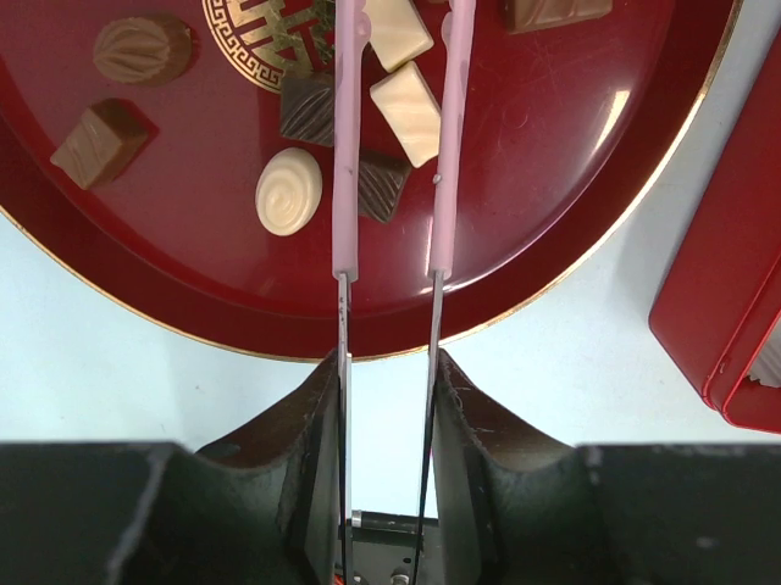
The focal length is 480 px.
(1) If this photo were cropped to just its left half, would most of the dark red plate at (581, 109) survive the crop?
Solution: no
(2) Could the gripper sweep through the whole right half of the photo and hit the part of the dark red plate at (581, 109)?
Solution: yes
